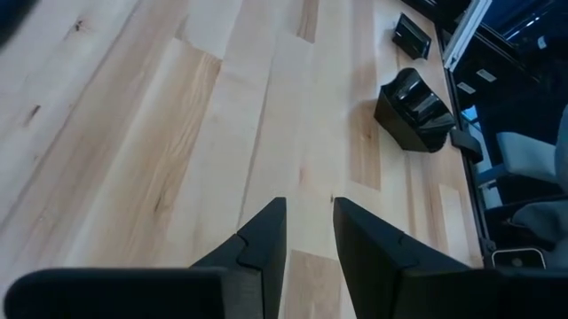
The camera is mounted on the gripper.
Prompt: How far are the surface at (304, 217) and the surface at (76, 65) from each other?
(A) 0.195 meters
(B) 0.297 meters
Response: (A)

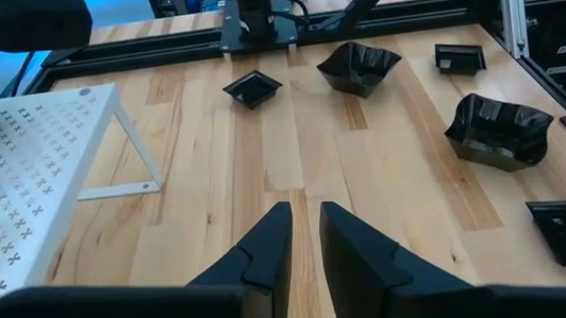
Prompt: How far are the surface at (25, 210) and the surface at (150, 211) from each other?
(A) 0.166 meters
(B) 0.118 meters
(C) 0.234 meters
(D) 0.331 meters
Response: (A)

